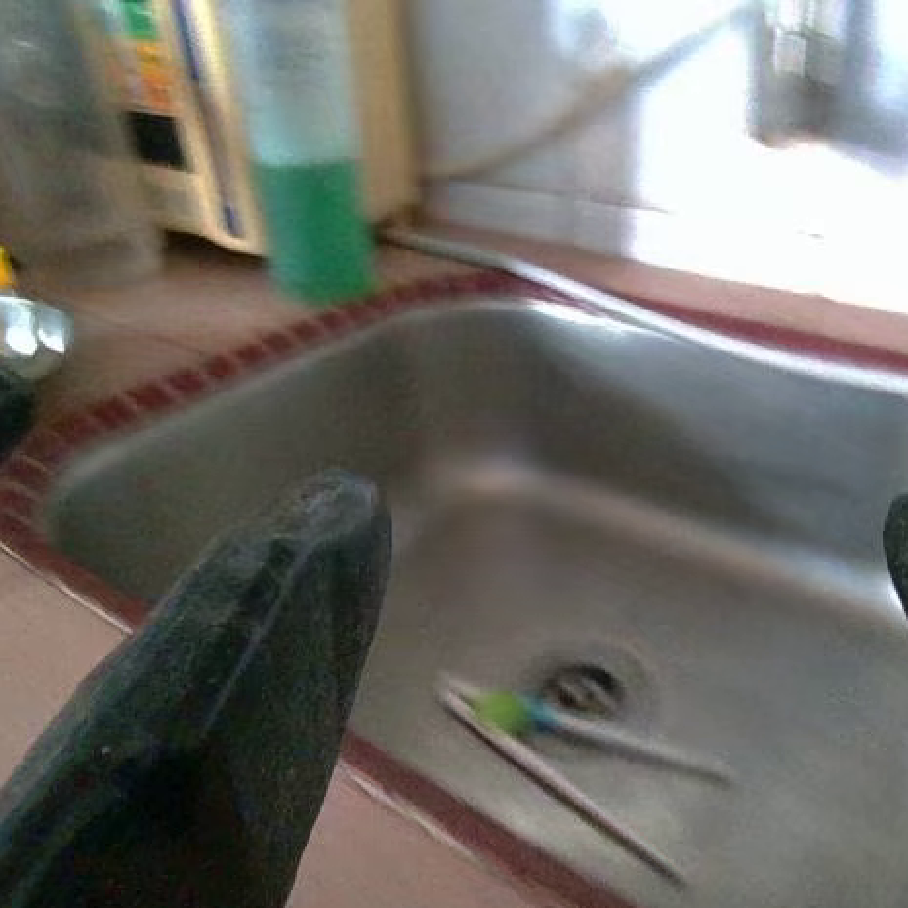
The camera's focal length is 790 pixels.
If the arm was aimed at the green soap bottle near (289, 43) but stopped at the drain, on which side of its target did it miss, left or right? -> Right.
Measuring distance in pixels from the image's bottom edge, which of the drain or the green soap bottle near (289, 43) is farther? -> The green soap bottle.
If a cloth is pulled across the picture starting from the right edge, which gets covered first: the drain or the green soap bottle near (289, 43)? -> The drain.
